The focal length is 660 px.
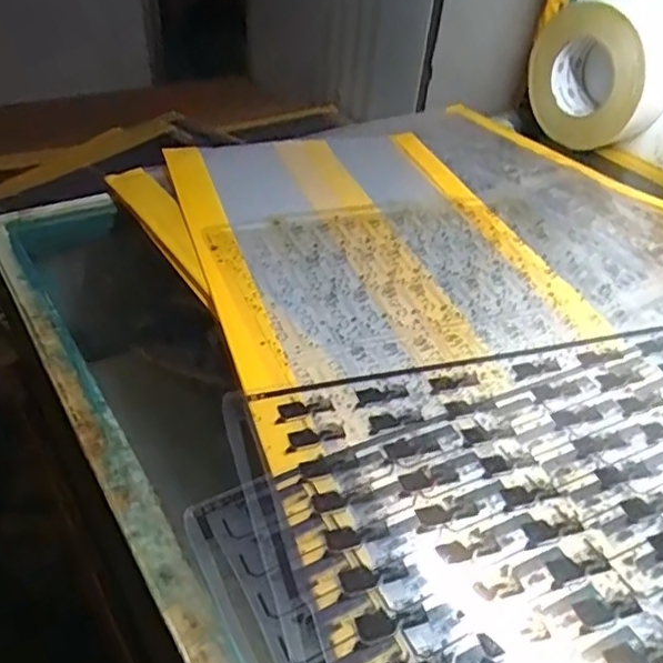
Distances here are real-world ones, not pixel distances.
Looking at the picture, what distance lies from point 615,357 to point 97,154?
3.309 feet

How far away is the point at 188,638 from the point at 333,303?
25.0 cm

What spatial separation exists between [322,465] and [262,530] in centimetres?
5.1

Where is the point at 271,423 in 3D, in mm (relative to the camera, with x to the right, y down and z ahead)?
(-35, 54, 378)

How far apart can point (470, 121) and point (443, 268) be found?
0.354 m

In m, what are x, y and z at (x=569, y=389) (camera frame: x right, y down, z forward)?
(0.152, 0.037, 0.422)

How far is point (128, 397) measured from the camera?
0.615 m

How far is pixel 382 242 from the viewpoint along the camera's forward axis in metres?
0.543

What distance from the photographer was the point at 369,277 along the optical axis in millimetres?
501

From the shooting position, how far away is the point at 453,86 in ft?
3.449

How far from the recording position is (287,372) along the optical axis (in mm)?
412

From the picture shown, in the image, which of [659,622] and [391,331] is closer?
[659,622]

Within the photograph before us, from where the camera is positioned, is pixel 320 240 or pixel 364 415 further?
pixel 320 240

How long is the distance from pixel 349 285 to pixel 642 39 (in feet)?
1.464

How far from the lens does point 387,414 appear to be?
390 mm

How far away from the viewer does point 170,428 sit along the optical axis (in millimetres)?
634

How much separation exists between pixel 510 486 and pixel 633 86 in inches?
19.41

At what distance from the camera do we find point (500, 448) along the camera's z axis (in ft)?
1.226

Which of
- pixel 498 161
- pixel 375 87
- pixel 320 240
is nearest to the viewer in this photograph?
pixel 320 240

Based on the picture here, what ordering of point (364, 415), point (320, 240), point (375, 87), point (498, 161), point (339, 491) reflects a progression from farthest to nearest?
1. point (375, 87)
2. point (498, 161)
3. point (320, 240)
4. point (364, 415)
5. point (339, 491)

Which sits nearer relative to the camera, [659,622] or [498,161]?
[659,622]

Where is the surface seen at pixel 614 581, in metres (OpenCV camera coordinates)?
(0.135, 0.120, 0.312)

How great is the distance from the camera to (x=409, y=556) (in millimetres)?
312
